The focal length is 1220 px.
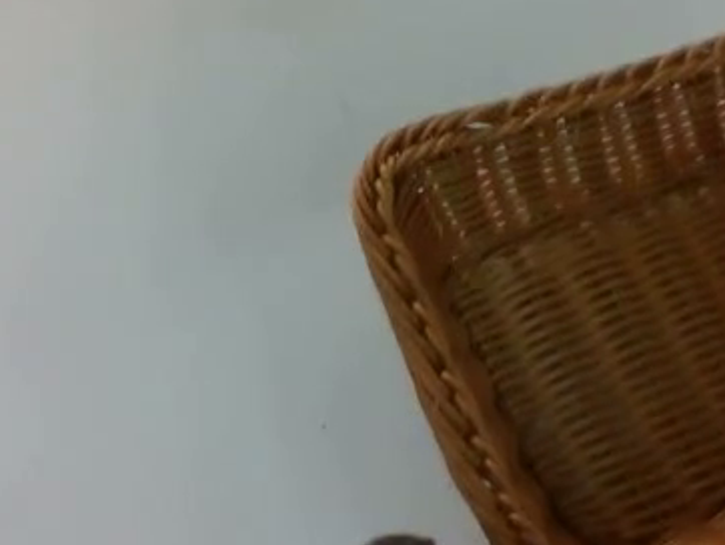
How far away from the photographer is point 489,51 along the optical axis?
1.723ft

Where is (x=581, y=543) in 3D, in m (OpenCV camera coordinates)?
(0.074, 0.091, 0.406)

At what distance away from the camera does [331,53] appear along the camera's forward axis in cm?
52.6

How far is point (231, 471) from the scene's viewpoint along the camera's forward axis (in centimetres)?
43.7

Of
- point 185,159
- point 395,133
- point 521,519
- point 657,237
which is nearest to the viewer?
point 521,519

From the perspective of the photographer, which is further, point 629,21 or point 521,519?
point 629,21

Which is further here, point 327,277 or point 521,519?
point 327,277

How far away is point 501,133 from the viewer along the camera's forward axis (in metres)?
0.430

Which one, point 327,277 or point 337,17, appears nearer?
point 327,277

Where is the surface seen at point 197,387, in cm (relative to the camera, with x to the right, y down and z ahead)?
(-6.1, 4.3, 45.3)

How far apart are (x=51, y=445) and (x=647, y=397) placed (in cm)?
21.4

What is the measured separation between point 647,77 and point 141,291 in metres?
0.206

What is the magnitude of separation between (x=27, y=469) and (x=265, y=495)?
0.085 meters

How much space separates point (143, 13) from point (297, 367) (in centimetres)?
18.3

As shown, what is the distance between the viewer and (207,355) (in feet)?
1.506

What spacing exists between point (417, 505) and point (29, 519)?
0.134m

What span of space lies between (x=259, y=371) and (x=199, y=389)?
0.075 feet

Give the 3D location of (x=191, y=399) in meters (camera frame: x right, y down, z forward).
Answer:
(-0.063, 0.047, 0.451)

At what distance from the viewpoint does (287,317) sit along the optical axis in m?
0.466

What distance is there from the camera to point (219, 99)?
0.515 meters

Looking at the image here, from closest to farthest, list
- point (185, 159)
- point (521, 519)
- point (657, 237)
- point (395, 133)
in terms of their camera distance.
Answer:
point (521, 519)
point (395, 133)
point (657, 237)
point (185, 159)

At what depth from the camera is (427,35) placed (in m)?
0.530

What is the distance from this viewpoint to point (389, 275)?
15.76 inches
